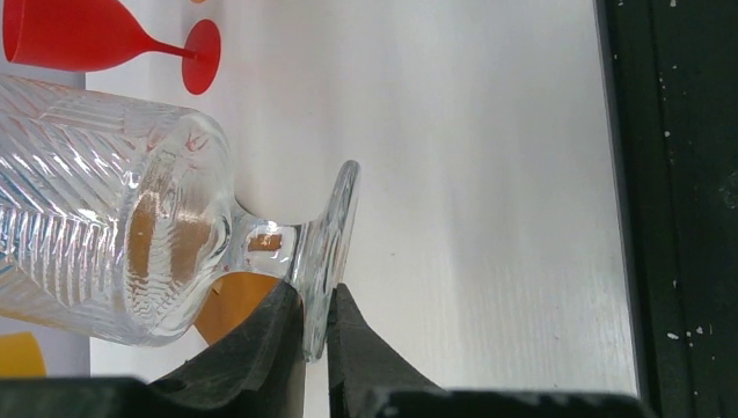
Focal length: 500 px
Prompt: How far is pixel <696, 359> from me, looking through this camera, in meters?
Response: Approx. 0.217 m

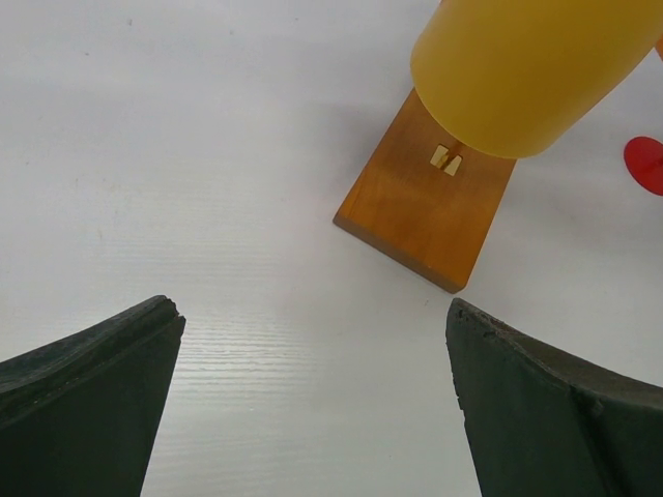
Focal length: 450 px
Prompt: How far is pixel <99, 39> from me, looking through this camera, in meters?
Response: Approx. 0.399 m

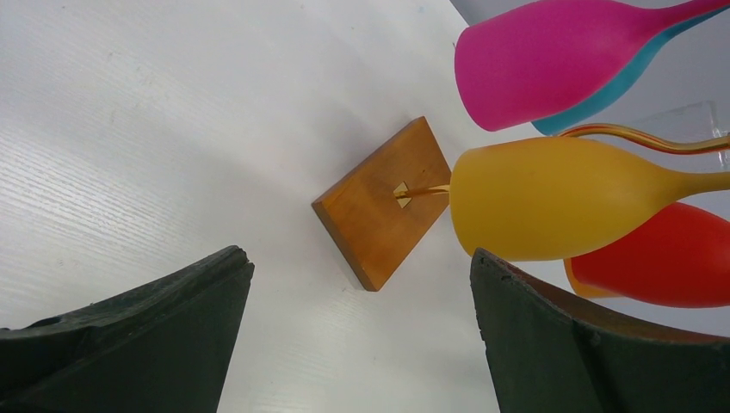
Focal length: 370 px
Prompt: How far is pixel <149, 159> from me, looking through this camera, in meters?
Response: Approx. 0.291 m

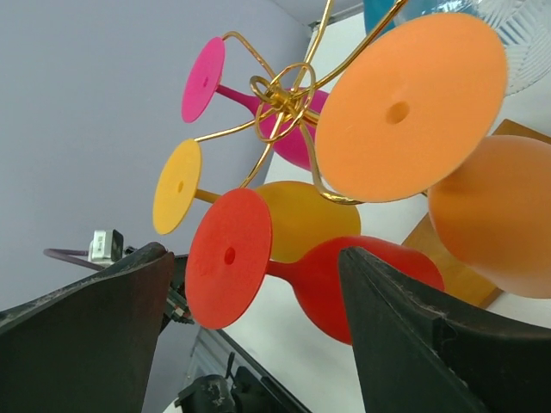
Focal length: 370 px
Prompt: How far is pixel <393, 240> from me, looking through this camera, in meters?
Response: Approx. 0.527 m

